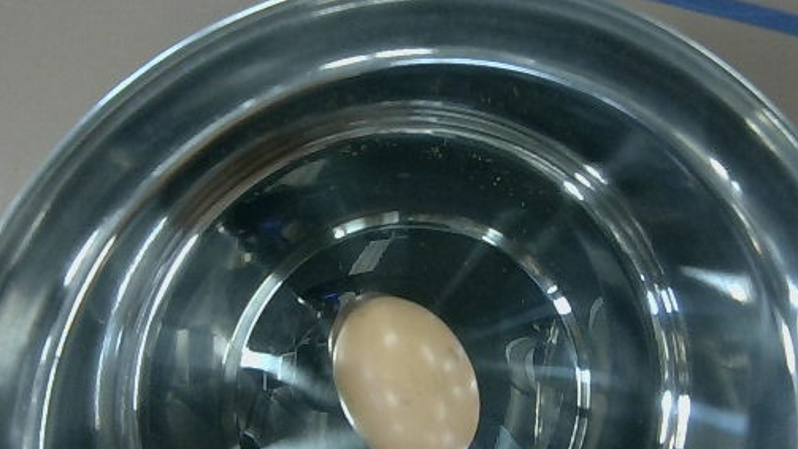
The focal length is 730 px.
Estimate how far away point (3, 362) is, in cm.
16.2
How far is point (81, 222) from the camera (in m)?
0.167
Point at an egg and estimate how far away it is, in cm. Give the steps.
Pixel: (405, 379)
Endpoints: (344, 412), (463, 352)
Apparent span = √((463 − 344)² + (412 − 352)²) = 133 px
Actual span ≈ 4.3 cm
Distance = focal length × actual span ÷ apparent span = 730 × 4.3 ÷ 133 = 23.6 cm
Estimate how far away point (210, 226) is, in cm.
22.1
